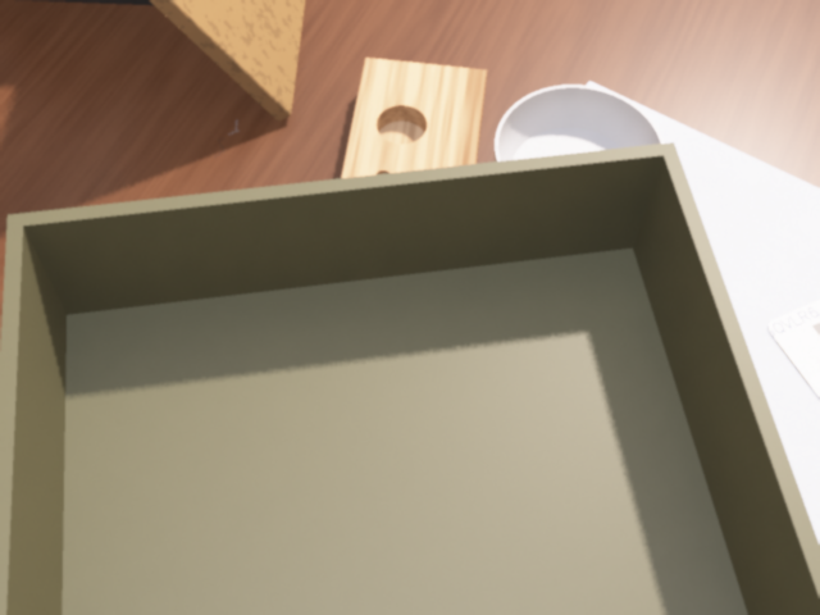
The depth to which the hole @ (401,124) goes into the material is 1 cm.
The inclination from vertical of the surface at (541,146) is 90 degrees.
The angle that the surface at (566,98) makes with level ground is 81 degrees.
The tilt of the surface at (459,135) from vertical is 90 degrees.
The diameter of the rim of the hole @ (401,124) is 2 cm.
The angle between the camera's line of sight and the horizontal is 58 degrees.
